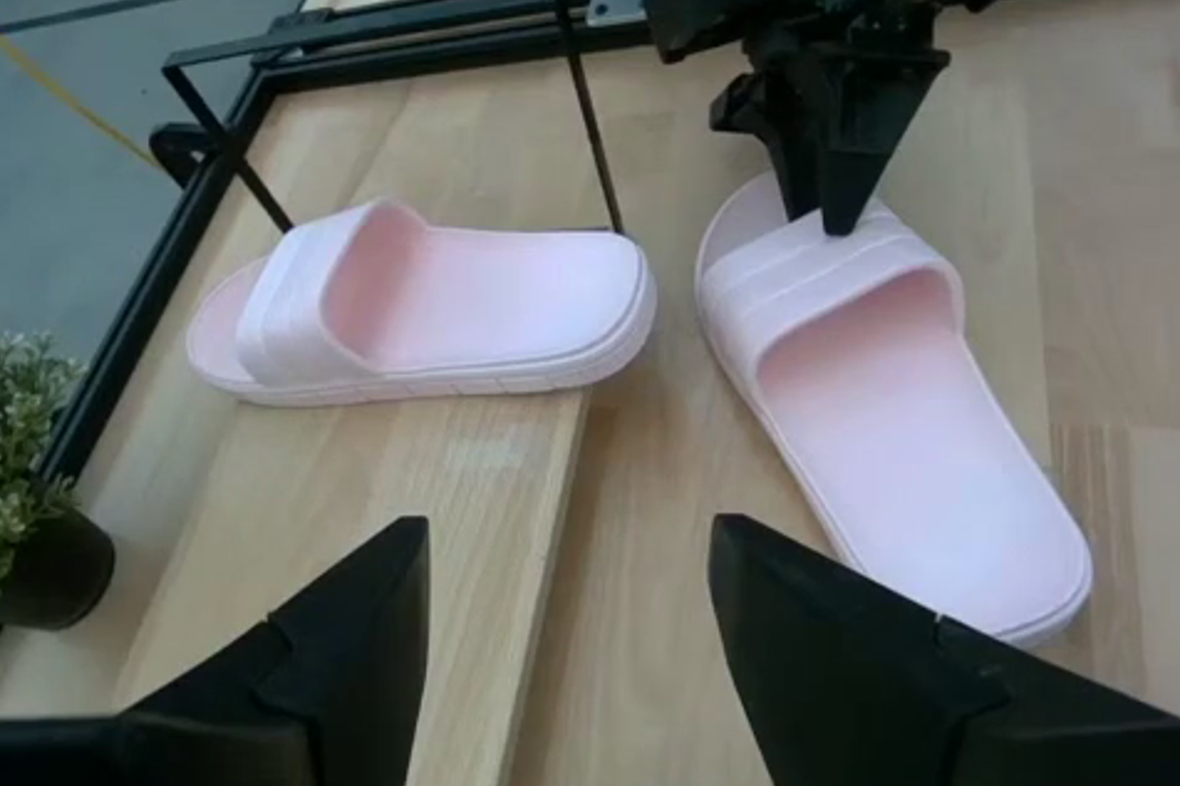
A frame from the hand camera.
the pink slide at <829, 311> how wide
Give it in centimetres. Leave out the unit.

9

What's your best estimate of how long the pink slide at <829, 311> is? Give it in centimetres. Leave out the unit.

25

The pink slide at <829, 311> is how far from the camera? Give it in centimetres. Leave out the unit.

34

